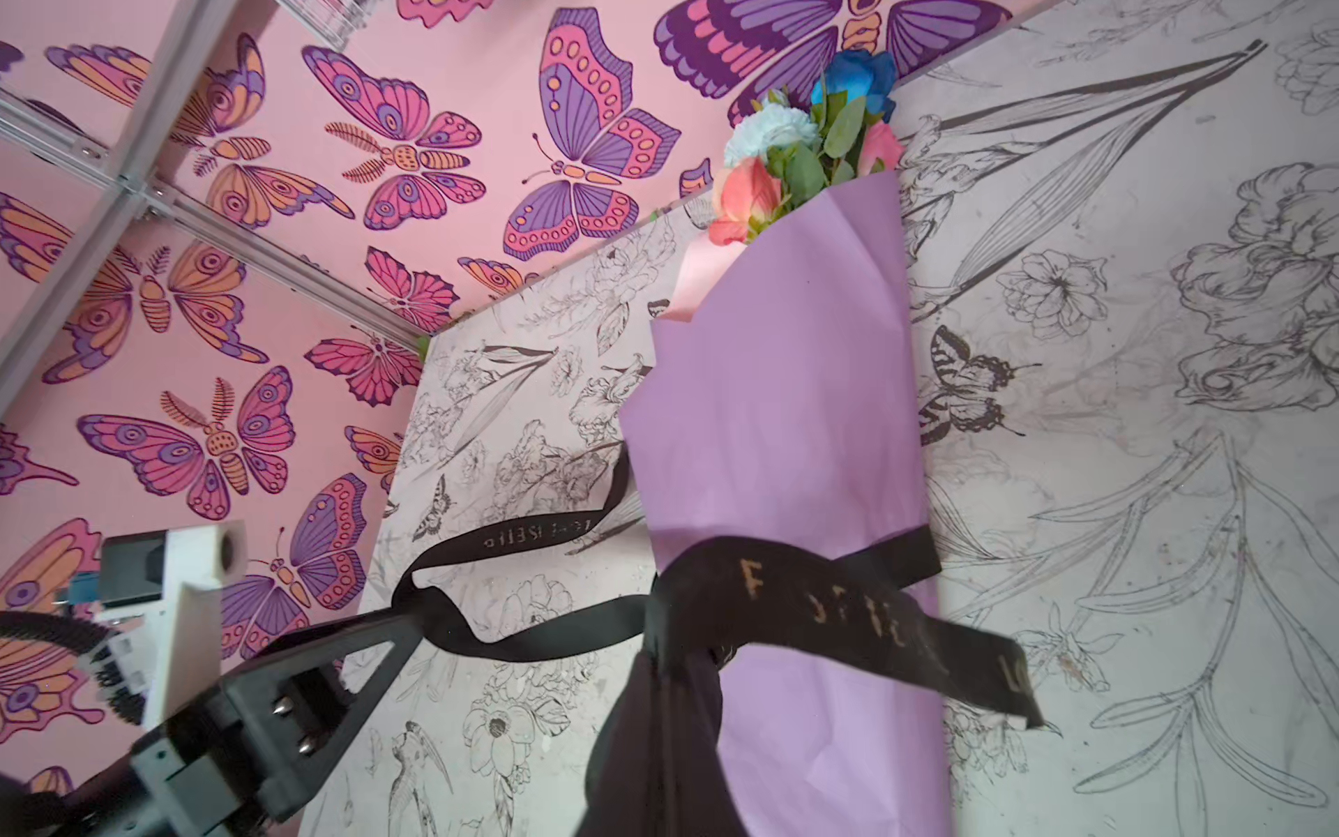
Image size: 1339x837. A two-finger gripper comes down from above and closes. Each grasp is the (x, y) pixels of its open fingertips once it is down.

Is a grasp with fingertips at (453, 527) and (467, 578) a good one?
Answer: Yes

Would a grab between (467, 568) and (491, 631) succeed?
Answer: No

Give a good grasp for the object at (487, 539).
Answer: [[467, 522], [490, 571]]

